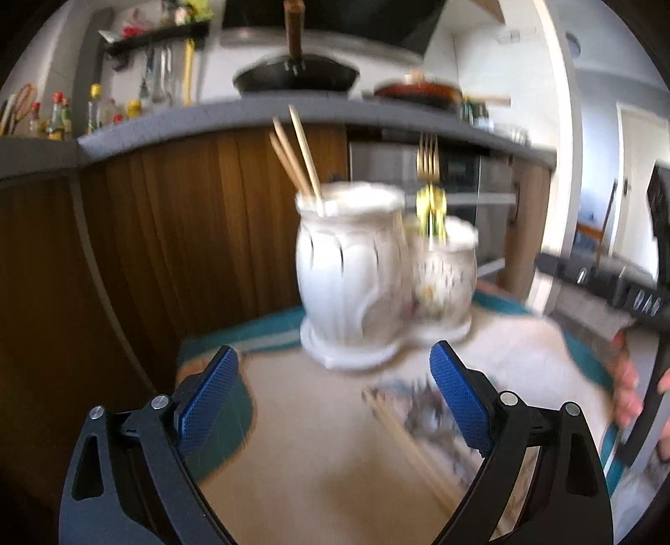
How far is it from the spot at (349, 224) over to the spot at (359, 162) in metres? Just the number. 0.321
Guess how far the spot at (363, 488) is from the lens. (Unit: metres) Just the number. 0.129
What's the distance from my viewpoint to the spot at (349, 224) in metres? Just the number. 0.168
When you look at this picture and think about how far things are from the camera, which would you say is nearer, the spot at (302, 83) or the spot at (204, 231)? spot at (204, 231)
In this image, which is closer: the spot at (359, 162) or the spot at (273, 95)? spot at (273, 95)
